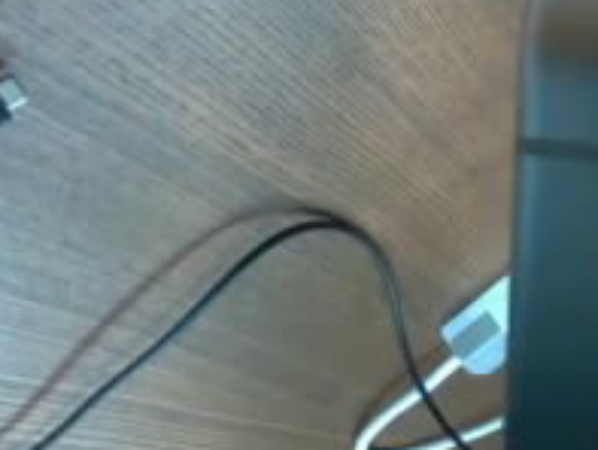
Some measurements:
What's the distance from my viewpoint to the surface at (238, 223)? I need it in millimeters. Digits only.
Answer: 372
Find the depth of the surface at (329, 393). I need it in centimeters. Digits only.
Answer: 52.6
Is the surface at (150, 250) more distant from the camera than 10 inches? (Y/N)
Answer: Y.
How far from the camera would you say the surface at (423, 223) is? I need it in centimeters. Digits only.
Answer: 43.8
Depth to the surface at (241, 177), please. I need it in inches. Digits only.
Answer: 13.9
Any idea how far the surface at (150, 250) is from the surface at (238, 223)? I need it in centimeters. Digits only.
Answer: 3.3
